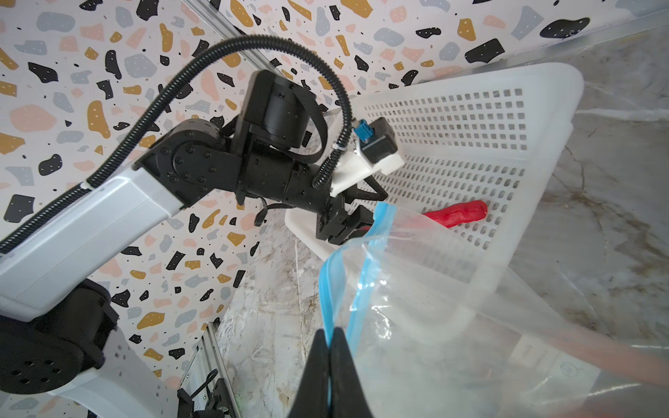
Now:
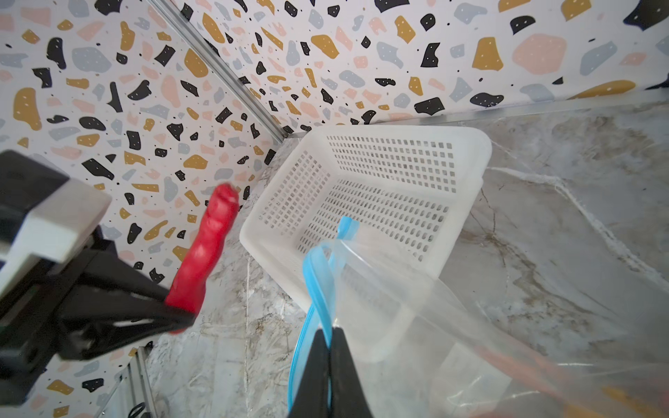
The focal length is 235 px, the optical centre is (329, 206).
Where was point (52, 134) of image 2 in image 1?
[119, 140]
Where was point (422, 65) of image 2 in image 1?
[475, 1]
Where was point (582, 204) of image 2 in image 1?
out of view
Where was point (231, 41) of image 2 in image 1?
[259, 22]
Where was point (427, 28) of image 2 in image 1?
out of view
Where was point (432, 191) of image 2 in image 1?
[496, 152]
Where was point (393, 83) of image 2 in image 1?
[438, 31]
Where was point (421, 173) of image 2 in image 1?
[479, 132]
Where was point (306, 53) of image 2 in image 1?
[337, 18]
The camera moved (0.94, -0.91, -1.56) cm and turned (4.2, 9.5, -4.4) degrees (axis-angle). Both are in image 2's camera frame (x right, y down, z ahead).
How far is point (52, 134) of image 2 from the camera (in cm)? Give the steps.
Same point in image 1: (119, 140)
Lens distortion: small
With the camera's turn undone = (119, 140) rotated by (-4.2, -9.5, 4.4) degrees = (49, 128)
Disparity in y = 128 - 134 = -6 px, too small to triangulate
Depth: about 50.2 cm
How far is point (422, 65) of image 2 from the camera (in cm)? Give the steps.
Same point in image 1: (475, 1)
Lens distortion: small, but non-square pixels can throw off triangulation
Depth: about 41.9 cm
